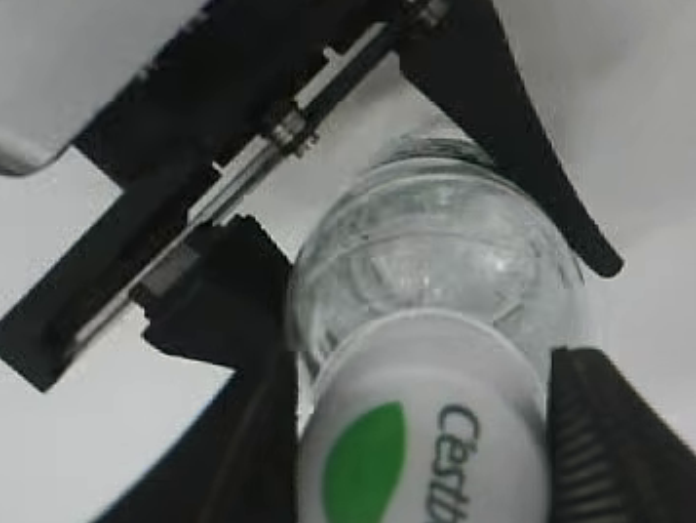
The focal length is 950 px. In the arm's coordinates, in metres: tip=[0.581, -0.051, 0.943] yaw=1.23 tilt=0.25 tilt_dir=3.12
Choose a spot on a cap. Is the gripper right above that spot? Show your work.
Cap: at (420, 488)
Where the gripper would land: (426, 422)
Offset right in the picture ≈ 0.000 m
Offset up in the picture ≈ -0.005 m
Picture right, in the arm's axes = (cos(yaw), sin(yaw)) = (cos(1.23), sin(1.23)) = (0.334, 0.942)
Picture up, in the arm's axes = (-sin(yaw), cos(yaw)) = (-0.942, 0.334)
Move = offset right × picture right + offset up × picture up = 0.000 × (0.334, 0.942) + (-0.005) × (-0.942, 0.334) = (0.005, -0.002) m
New position = tip + move = (0.581, -0.051) + (0.005, -0.002) = (0.586, -0.053) m
Distance to move = √(0.005² + (-0.002)²) = 0.005 m
Lined up (within 0.02 m)? 0.005 < 0.02, so yes
